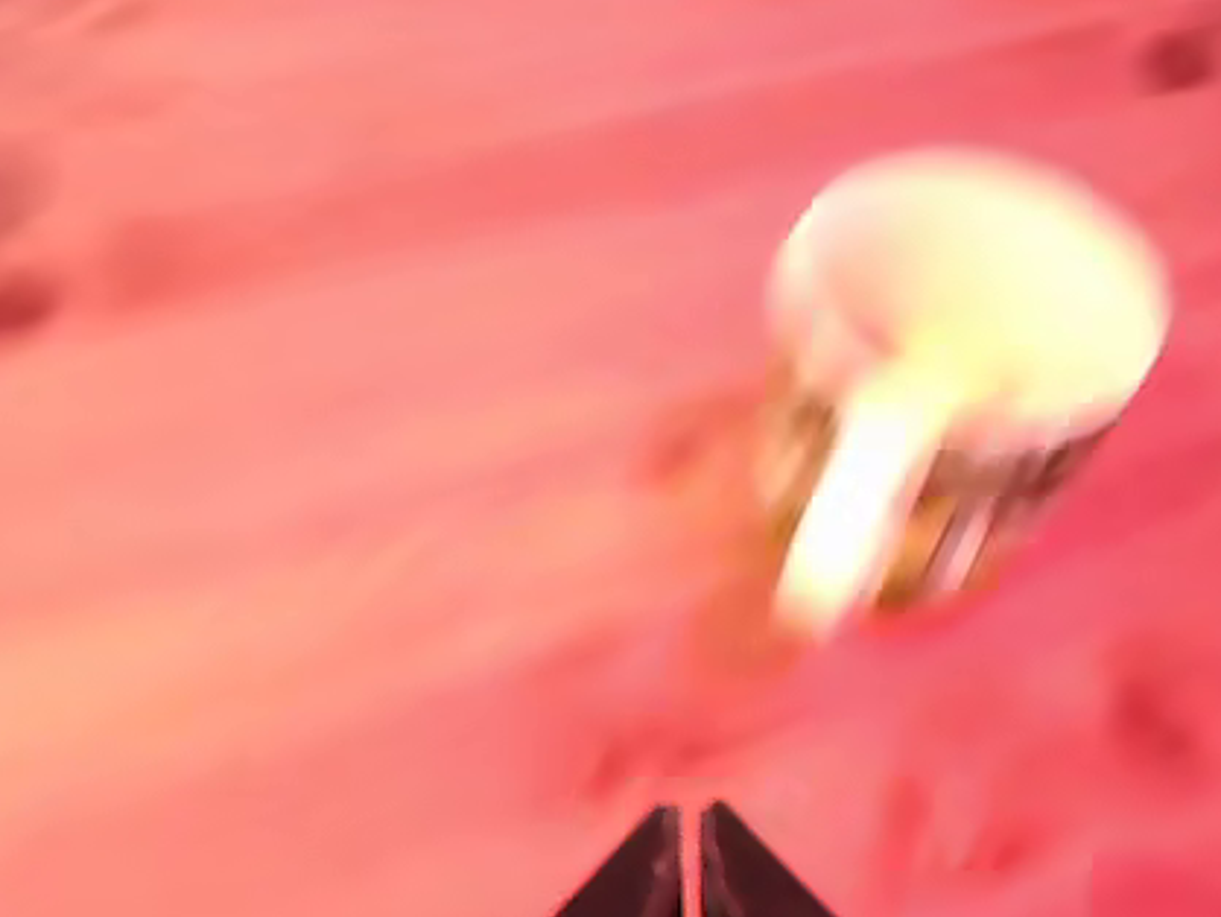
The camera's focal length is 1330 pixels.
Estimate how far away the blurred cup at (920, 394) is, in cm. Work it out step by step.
Physical span ≈ 7.5 cm
Edge pixels: (773, 387), (1129, 404)
Apparent span = √((1129 − 773)² + (404 − 387)²) = 356 px
Distance from the camera = focal length × physical span ÷ apparent span = 1330 × 7.5 ÷ 356 = 28.0 cm
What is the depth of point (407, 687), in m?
0.310
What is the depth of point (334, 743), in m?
0.301
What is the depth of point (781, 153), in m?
0.434
